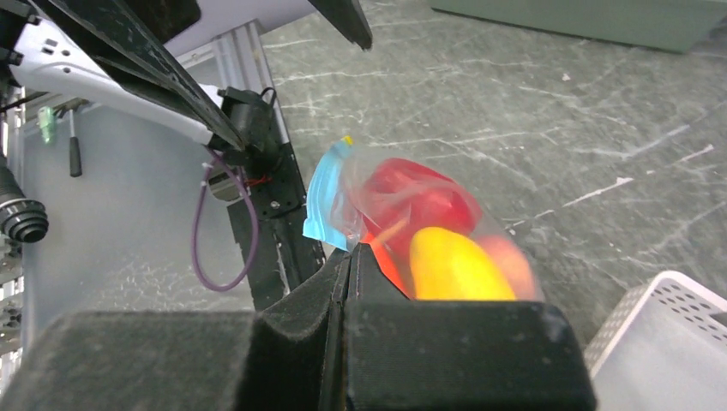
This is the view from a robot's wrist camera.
**Is point (x=176, y=148) more in the foreground than point (x=346, y=18)?
(A) No
(B) Yes**
(A) No

**camera to point (x=255, y=229) distance pls
(A) 55.0cm
(B) 29.1cm**
(A) 55.0cm

**distance from camera to point (x=267, y=254)?
(A) 26.1cm
(B) 12.4cm
(C) 55.0cm
(D) 5.9cm**
(C) 55.0cm

**Say whether point (x=609, y=181) is located less than 30cm from the camera that shot this.
(A) No
(B) Yes**
(A) No

**Is point (x=346, y=34) in front of point (x=249, y=72), as seen from the camera?
(A) No
(B) Yes**
(B) Yes

**Distance, point (x=255, y=229) to point (x=346, y=18)?
(A) 13.3cm
(B) 28.0cm
(C) 19.3cm
(D) 40.6cm**
(D) 40.6cm

